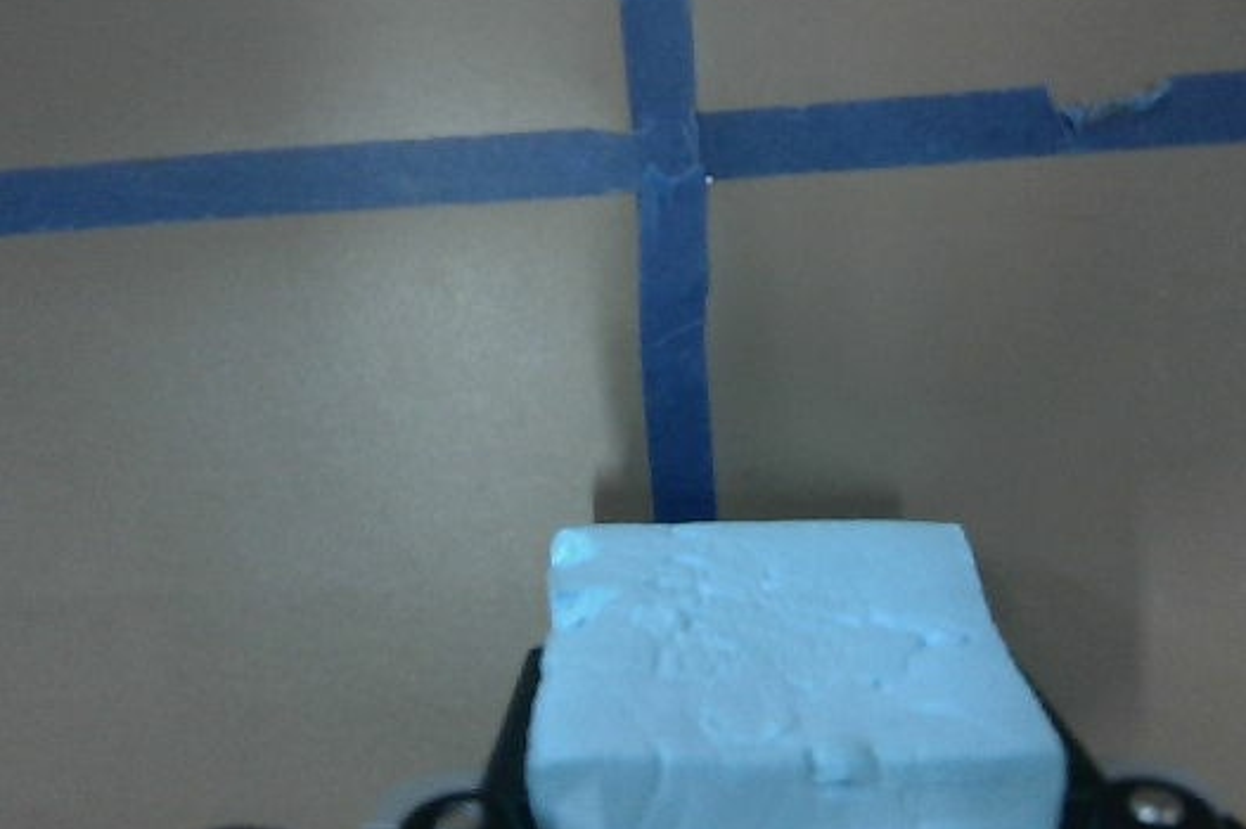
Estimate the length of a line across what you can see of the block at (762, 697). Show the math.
Actual size ≈ 5.7 cm
Endpoints: (536, 697), (1033, 697)
Apparent size = 1033 - 536 = 497 px
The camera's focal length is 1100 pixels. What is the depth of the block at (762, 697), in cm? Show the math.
Distance from the camera = focal length * actual size / apparent size = 1100 * 5.7 / 497 = 12.6 cm
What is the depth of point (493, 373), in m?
0.171
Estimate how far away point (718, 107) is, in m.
0.158
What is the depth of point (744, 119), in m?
0.158
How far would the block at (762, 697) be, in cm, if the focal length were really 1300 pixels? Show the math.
Distance from the camera = focal length * actual size / apparent size = 1300 * 5.7 / 497 = 14.9 cm
